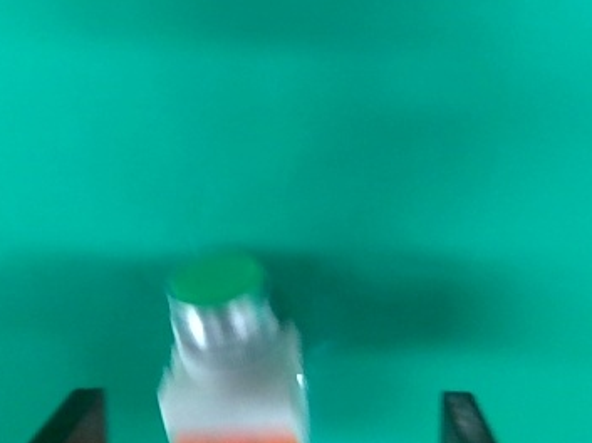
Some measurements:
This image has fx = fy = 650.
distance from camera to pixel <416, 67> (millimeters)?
164 mm.

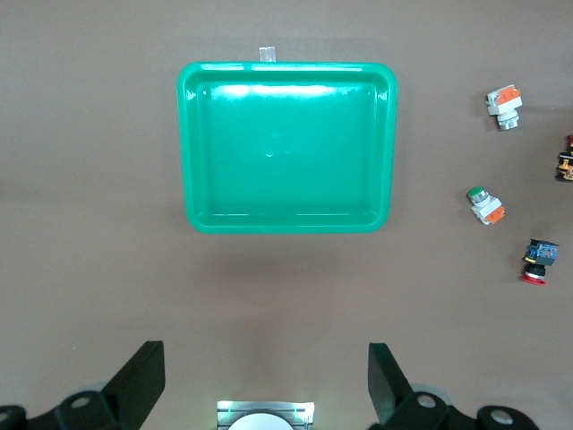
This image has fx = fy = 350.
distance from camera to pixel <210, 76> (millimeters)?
525 mm.

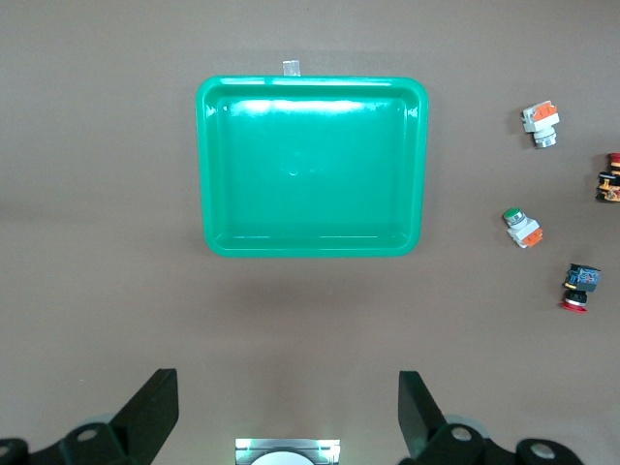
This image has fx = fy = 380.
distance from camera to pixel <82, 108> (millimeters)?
552 mm.

